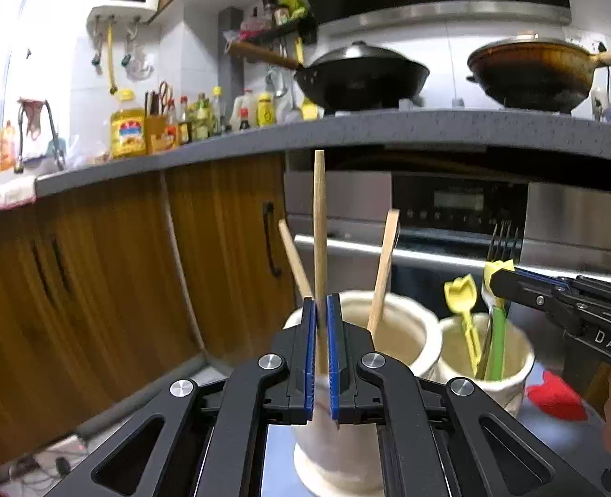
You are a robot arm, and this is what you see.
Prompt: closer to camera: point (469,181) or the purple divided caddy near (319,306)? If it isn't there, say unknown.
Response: unknown

Prompt: From point (79,238), how far is point (104,224), in cm?
Response: 8.5

